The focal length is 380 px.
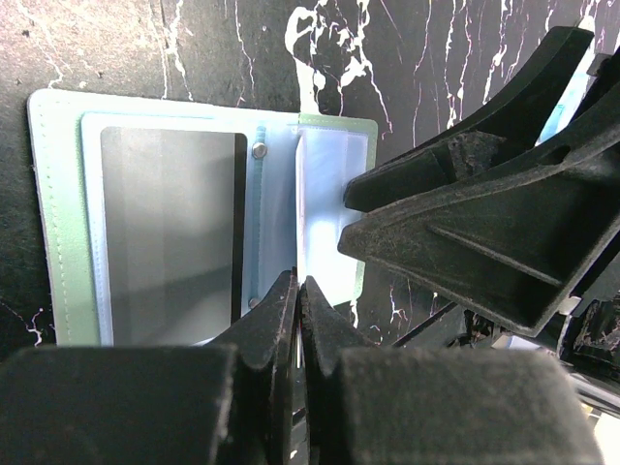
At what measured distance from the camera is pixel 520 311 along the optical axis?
0.472 feet

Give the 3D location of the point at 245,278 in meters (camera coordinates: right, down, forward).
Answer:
(-0.025, 0.019, 0.167)

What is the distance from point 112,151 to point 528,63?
176mm

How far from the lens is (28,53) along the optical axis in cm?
10.6

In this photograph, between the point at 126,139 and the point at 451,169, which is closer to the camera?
the point at 126,139

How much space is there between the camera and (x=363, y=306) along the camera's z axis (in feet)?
0.810

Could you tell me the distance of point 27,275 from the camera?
0.119m

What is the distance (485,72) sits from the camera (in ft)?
0.912

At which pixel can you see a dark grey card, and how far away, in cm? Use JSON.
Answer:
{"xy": [170, 223], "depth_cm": 13.7}

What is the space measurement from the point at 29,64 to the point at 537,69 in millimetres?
187

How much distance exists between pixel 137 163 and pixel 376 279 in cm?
16.9

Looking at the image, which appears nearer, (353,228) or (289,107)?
(353,228)

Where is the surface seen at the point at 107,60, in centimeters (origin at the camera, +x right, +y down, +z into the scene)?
(-6.2, -5.5, 11.9)

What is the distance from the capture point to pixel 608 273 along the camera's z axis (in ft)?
0.449

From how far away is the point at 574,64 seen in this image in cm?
15.5

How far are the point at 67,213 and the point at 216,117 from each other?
6.1 centimetres

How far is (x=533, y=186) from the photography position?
0.417 ft

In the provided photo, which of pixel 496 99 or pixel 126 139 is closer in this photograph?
pixel 126 139
